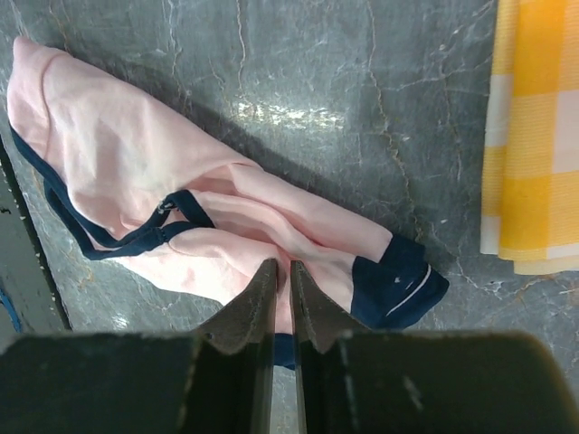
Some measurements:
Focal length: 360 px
distance camera to the spot at (x=294, y=382) ... 5.1 cm
distance from camera to the spot at (x=418, y=75) ... 12.5 cm
nearer item, the spot at (x=537, y=224) vs the spot at (x=409, y=272) ... The spot at (x=537, y=224)
the spot at (x=375, y=325) camera distance ... 14.8 cm
the spot at (x=86, y=102) distance from lens ... 15.9 cm
